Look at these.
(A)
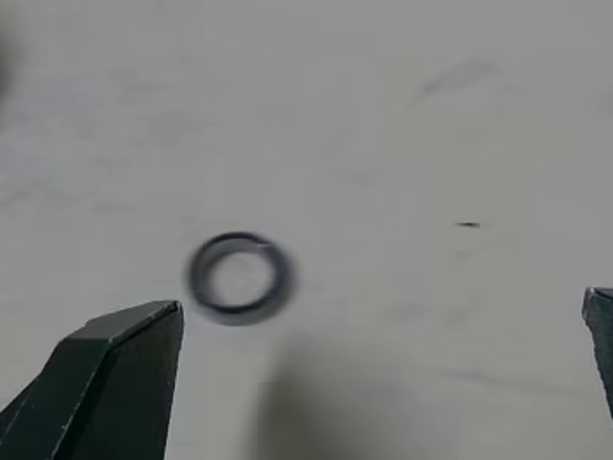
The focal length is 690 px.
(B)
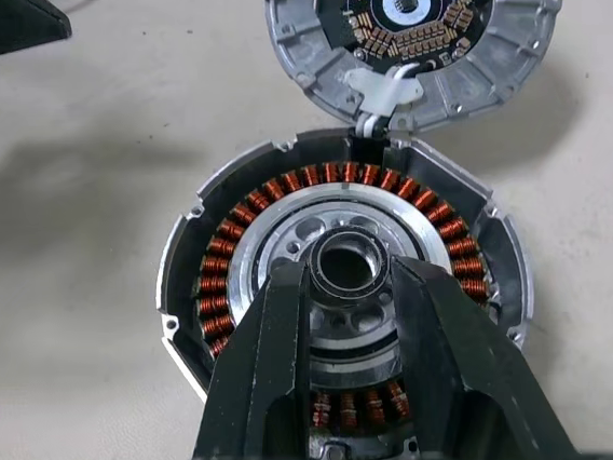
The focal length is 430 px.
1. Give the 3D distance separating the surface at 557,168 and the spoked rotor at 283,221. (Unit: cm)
10.1 cm
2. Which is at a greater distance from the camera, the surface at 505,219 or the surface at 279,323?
The surface at 505,219
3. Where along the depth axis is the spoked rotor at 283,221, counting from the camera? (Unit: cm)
11.9 cm
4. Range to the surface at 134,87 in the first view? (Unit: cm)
16.7 cm
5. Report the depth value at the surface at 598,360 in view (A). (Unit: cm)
9.7 cm
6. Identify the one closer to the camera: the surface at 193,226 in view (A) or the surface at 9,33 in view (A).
The surface at 193,226 in view (A)
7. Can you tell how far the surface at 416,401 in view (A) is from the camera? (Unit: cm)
12.2 cm
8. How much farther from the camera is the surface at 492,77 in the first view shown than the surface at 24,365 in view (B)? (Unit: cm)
3.5 cm
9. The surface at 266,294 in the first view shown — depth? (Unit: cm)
13.6 cm
